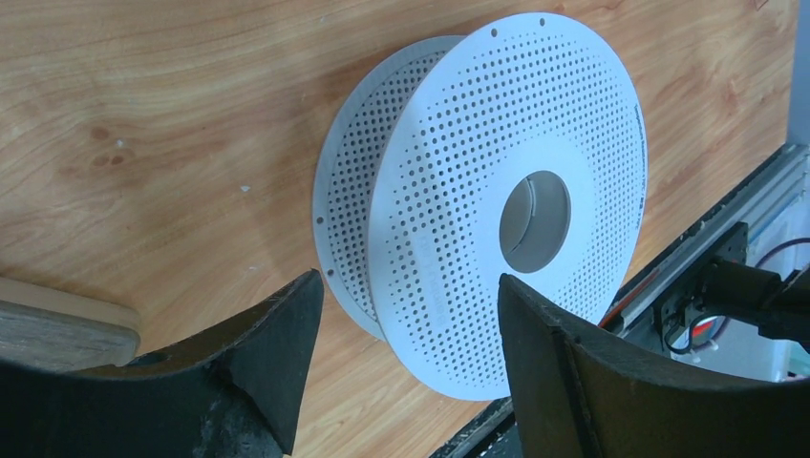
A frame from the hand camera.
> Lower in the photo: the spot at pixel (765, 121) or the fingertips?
the fingertips
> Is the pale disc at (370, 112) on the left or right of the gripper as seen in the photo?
left
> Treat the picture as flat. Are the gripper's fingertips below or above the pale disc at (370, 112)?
below
